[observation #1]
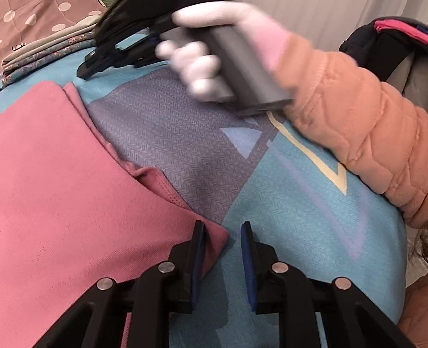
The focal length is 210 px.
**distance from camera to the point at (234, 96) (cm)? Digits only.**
15.0

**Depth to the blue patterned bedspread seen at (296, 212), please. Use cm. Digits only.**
13.5

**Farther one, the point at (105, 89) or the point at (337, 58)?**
point at (105, 89)

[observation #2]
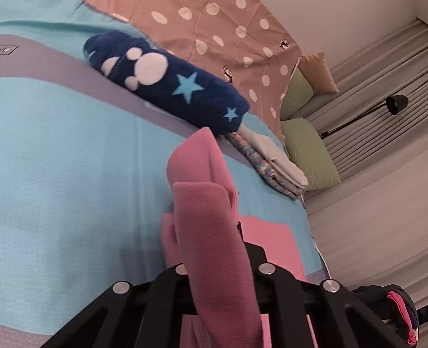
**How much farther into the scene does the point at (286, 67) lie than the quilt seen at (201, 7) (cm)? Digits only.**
42.1

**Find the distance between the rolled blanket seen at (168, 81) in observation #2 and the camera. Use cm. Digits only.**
34.6

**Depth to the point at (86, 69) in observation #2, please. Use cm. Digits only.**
28.0

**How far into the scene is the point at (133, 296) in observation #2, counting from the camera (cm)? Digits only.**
6.6

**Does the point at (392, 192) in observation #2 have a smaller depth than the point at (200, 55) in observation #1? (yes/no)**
No

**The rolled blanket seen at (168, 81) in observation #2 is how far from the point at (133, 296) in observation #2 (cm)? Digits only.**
35.6

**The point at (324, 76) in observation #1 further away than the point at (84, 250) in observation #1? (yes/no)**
Yes

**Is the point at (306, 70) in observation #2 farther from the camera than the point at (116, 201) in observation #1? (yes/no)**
Yes

